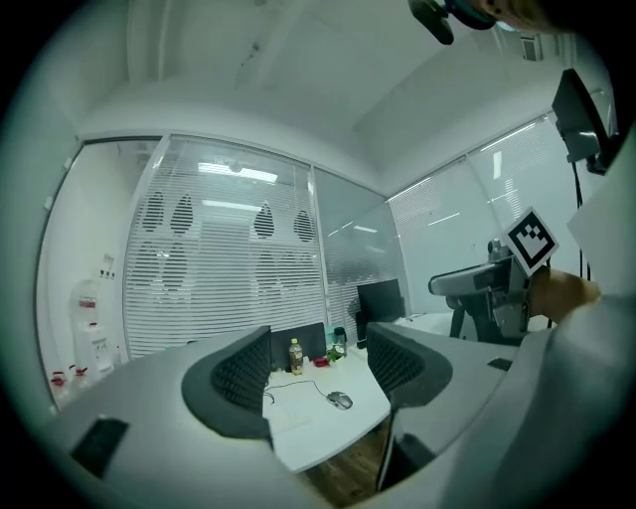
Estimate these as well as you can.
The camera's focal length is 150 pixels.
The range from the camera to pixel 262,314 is 0.82m.
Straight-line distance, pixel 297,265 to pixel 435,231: 1.55m.
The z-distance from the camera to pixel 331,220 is 1.28m.
